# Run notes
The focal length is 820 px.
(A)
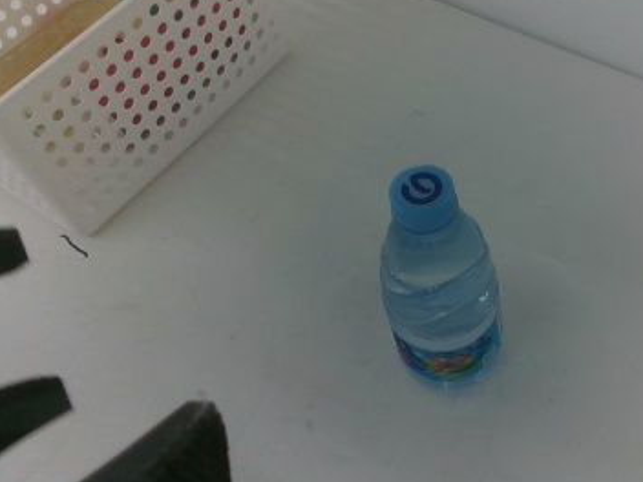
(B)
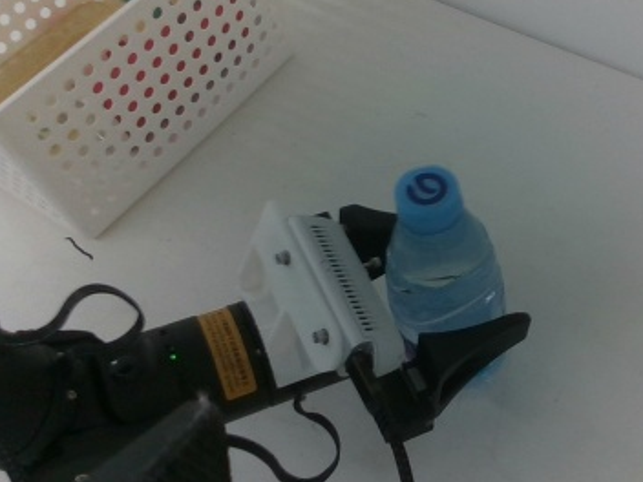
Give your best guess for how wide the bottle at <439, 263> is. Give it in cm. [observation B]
The bottle at <439, 263> has a width of 5cm.

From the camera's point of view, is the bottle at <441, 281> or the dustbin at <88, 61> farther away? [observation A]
Of the pair the dustbin at <88, 61> and the bottle at <441, 281>, the one farther out is the dustbin.

